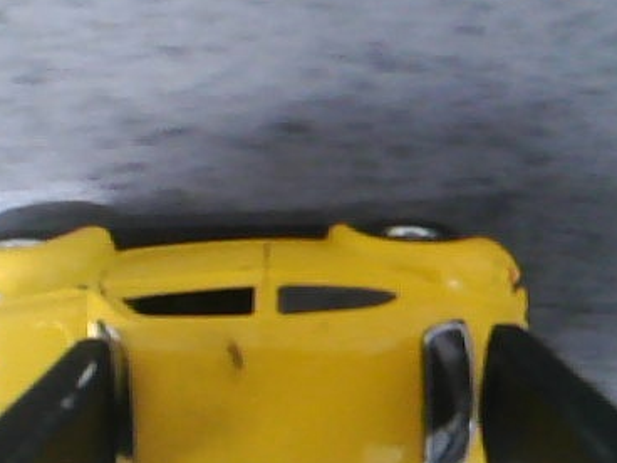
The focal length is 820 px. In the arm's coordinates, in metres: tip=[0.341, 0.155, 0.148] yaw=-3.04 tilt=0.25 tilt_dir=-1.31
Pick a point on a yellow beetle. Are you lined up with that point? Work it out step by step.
Yellow beetle: pixel (299, 366)
Going straight down, the gripper lands at: (311, 394)
Gap right in the picture ≈ -0.001 m
Gap up in the picture ≈ 0.006 m
Picture right, in the arm's axes = (cos(yaw), sin(yaw)) = (cos(-3.04), sin(-3.04)) = (-0.995, -0.101)
Picture up, in the arm's axes = (-sin(yaw), cos(yaw)) = (0.101, -0.995)
Move = gap right × picture right + gap up × picture up = -0.001 × (-0.995, -0.101) + 0.006 × (0.101, -0.995) = (0.002, -0.006) m
Target = tip + move = (0.341, 0.155) + (0.002, -0.006) = (0.343, 0.149) m
Distance to move = √(0.002² + (-0.006)²) = 0.006 m
Lined up (within 0.02 m)? 0.006 < 0.02, so yes
